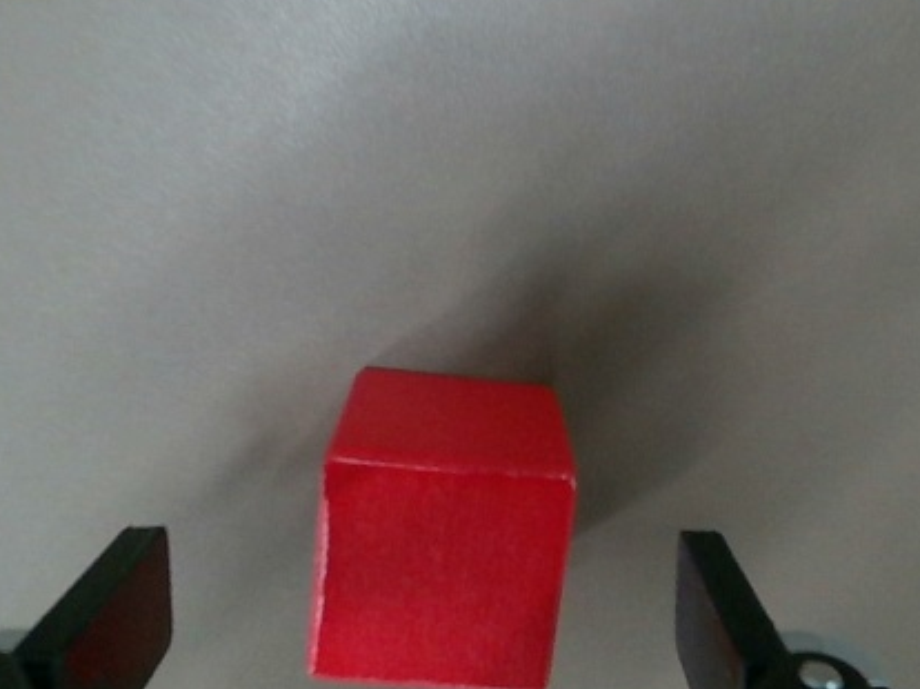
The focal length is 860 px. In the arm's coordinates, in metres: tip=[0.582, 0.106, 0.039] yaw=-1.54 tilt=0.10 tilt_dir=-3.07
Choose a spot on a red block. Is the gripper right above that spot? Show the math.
Red block: at (441, 532)
Spot straight below the gripper: (426, 550)
Offset right in the image ≈ 0.003 m
Offset up in the image ≈ 0.011 m
Image right, in the arm's axes = (cos(yaw), sin(yaw)) = (cos(-1.54), sin(-1.54)) = (0.031, -1.000)
Image up, in the arm's axes = (-sin(yaw), cos(yaw)) = (1.000, 0.031)
Move = offset right × image right + offset up × image up = 0.003 × (0.031, -1.000) + 0.011 × (1.000, 0.031) = (0.011, -0.003) m
Target = tip + move = (0.582, 0.106) + (0.011, -0.003) = (0.593, 0.103) m
Distance to move = √(0.011² + (-0.003)²) = 0.011 m
Lined up (within 0.02 m)? 0.011 < 0.02, so yes
